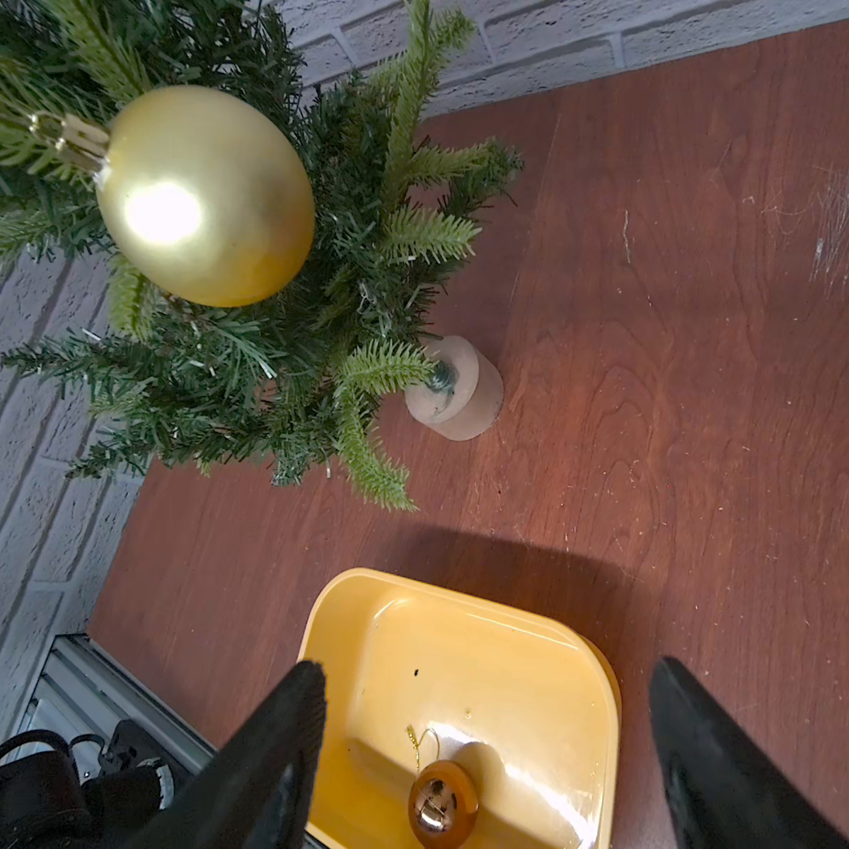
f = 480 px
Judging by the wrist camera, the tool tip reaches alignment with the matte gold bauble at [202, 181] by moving up.
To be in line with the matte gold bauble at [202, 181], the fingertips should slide 7.6 cm left.
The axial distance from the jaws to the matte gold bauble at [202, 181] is 7.4 cm.
